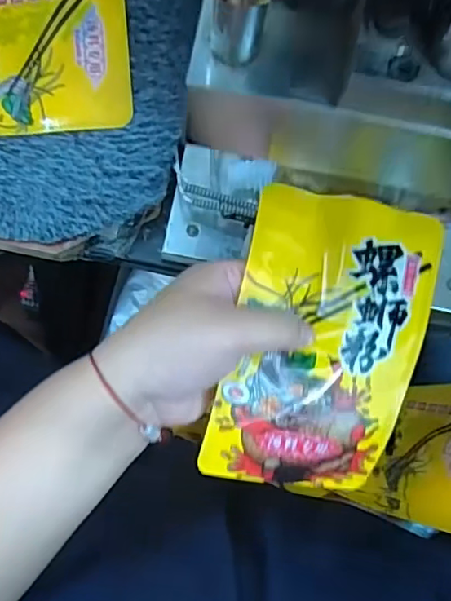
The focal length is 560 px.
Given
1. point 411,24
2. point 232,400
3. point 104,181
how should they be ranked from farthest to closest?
point 104,181 → point 232,400 → point 411,24

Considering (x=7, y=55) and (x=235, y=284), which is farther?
(x=7, y=55)

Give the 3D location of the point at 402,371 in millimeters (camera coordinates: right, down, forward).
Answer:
(106, 45, 349)

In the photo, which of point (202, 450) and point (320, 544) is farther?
point (320, 544)

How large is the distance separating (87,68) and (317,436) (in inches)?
11.71

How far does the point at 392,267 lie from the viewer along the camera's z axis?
13.75 inches

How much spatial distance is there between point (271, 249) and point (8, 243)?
183 millimetres

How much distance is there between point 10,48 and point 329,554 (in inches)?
17.21

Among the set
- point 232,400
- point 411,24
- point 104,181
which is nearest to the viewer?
point 411,24

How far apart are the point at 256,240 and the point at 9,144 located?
19.7cm

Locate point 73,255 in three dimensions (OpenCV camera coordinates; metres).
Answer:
(-0.107, -0.030, 0.396)

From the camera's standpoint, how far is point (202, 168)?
1.354 feet

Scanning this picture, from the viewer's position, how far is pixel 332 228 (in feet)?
1.154

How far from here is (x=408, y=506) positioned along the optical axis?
1.719 feet

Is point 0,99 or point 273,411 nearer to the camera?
point 273,411

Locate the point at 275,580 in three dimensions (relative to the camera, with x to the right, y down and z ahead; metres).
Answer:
(0.034, 0.184, 0.349)

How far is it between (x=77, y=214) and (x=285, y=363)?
17.8cm

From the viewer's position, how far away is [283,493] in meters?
0.468

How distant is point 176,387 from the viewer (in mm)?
296

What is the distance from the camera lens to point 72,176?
1.316ft

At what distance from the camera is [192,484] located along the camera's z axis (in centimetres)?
43.9

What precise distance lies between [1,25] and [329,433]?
1.179 feet

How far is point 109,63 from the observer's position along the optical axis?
0.420 meters
